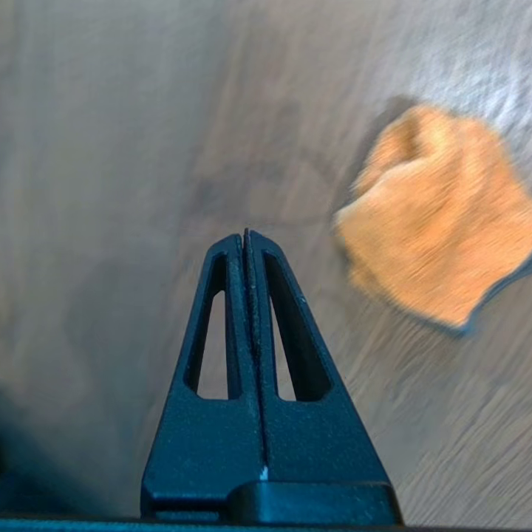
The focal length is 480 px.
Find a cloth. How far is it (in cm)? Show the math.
Location: (439, 215)
Opposite edges: (354, 286), (510, 158)
Size in the image = √((510 − 354)² + (286 − 158)²) = 202 px
Physical size ≈ 13.1 cm
Distance = focal length × physical size / size in the image = 480 × 13.1 / 202 = 31.1 cm
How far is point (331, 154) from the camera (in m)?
0.338
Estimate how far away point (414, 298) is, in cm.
33.7
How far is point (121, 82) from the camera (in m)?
0.357
